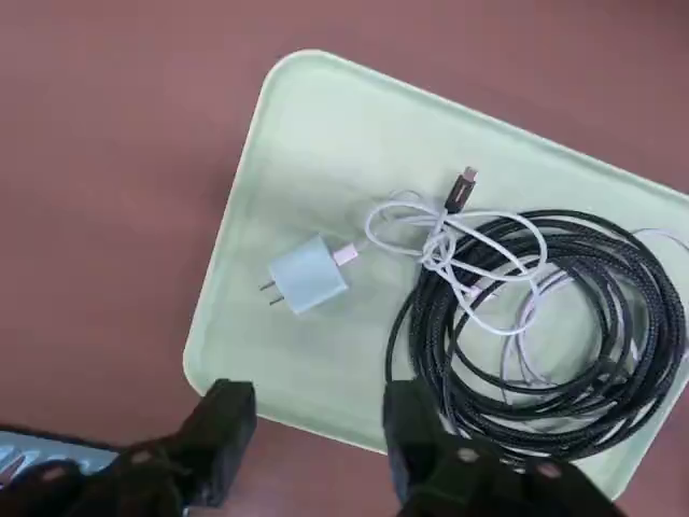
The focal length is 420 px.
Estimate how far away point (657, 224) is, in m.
0.312
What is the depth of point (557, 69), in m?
0.288
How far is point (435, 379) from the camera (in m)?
0.319
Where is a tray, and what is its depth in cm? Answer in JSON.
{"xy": [342, 135], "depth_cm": 29.4}
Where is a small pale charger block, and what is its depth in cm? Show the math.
Location: (307, 277)
Edges: (280, 291), (334, 260)
Size in pixels = √((334 - 280)² + (291 - 260)²) = 62 px
Real size ≈ 4.6 cm
Distance from the camera = focal length × real size / size in pixels = 420 × 4.6 / 62 = 31.2 cm
